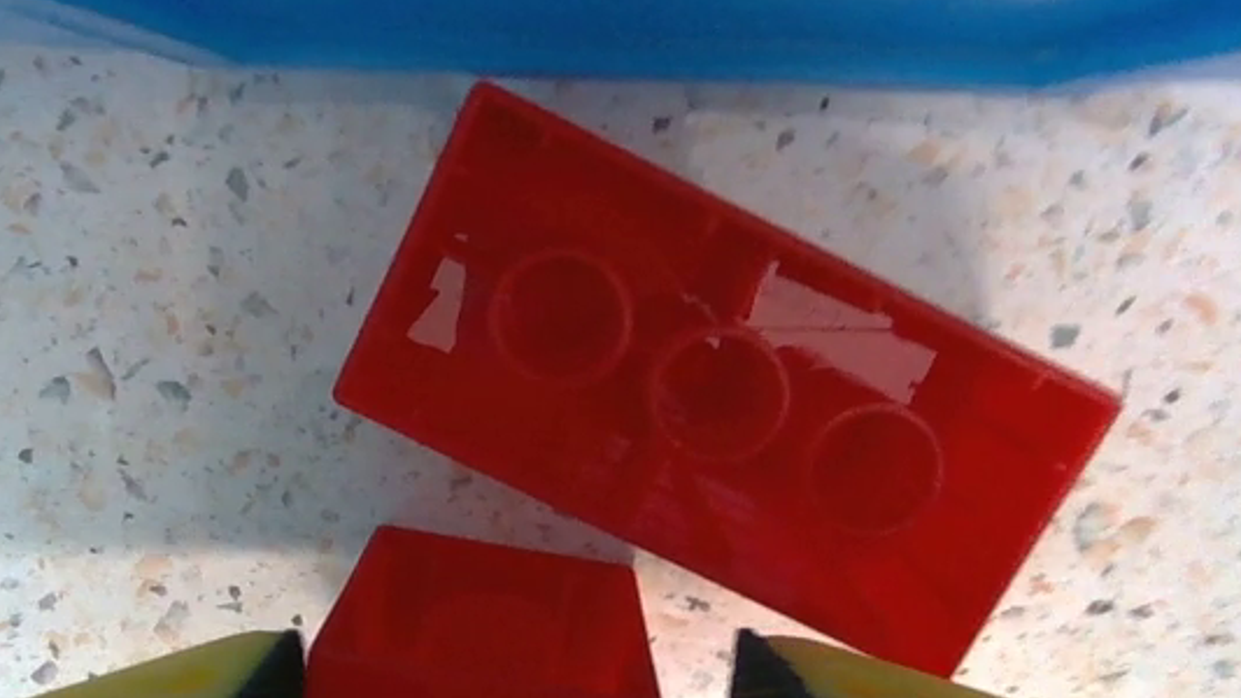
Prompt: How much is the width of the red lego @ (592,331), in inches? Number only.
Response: 1.2

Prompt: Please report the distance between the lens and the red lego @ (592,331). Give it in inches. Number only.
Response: 3.2

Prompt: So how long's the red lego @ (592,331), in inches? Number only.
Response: 2.5

